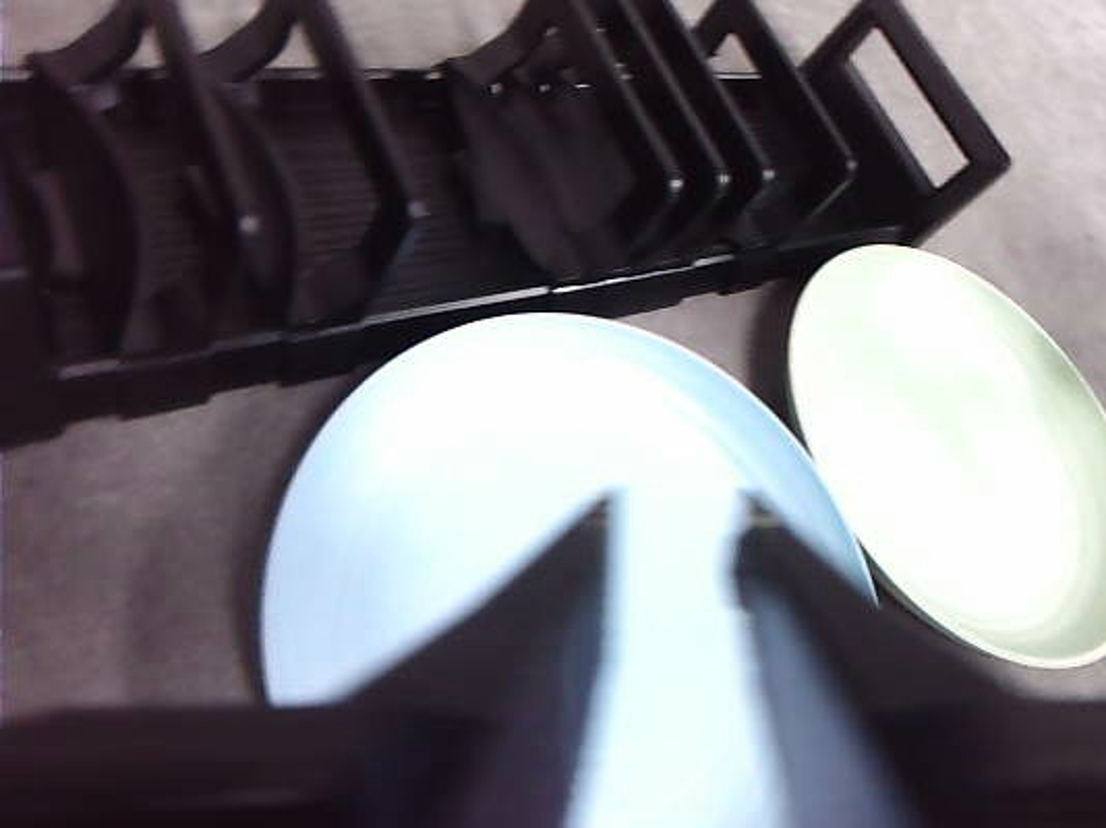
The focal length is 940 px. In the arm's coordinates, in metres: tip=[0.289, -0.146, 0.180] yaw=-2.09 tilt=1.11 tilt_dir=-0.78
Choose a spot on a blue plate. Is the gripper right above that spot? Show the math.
Blue plate: at (520, 479)
Going straight down, the gripper lands at: (384, 798)
Error right in the image ≈ 0.024 m
Error up in the image ≈ 0.100 m
Image right, in the arm's axes = (cos(yaw), sin(yaw)) = (cos(-2.09), sin(-2.09)) = (-0.496, -0.868)
Image up, in the arm's axes = (-sin(yaw), cos(yaw)) = (0.868, -0.496)
Move = error right × image right + error up × image up = 0.024 × (-0.496, -0.868) + 0.100 × (0.868, -0.496) = (0.075, -0.070) m
New position = tip + move = (0.289, -0.146) + (0.075, -0.070) = (0.364, -0.216) m
Distance to move = √(0.075² + (-0.070)²) = 0.103 m
Lined up (within 0.02 m)? 0.103 ≥ 0.02, so no
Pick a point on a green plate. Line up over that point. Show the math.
Green plate: at (964, 435)
Going straight down, the gripper lands at: (384, 798)
Error right in the image ≈ 0.237 m
Error up in the image ≈ 0.180 m
Image right, in the arm's axes = (cos(yaw), sin(yaw)) = (cos(-2.09), sin(-2.09)) = (-0.496, -0.868)
Image up, in the arm's axes = (-sin(yaw), cos(yaw)) = (0.868, -0.496)
Move = error right × image right + error up × image up = 0.237 × (-0.496, -0.868) + 0.180 × (0.868, -0.496) = (0.039, -0.295) m
New position = tip + move = (0.289, -0.146) + (0.039, -0.295) = (0.328, -0.441) m
Distance to move = √(0.039² + (-0.295)²) = 0.298 m
Lined up to begin with (within 0.02 m)? 0.298 ≥ 0.02, so no
